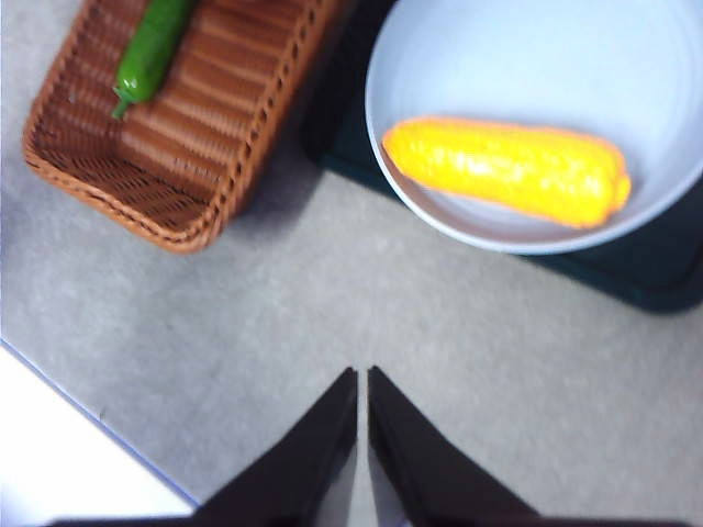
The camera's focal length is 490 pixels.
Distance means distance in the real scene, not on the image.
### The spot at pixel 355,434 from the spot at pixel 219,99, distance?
33.4 centimeters

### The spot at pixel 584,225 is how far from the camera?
26.6 centimeters

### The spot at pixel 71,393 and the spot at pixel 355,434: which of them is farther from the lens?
the spot at pixel 71,393

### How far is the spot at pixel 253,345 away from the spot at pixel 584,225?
22.6 centimeters

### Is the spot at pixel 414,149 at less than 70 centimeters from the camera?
yep

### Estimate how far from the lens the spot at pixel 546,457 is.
27.9 centimeters

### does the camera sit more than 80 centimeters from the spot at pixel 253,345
nope

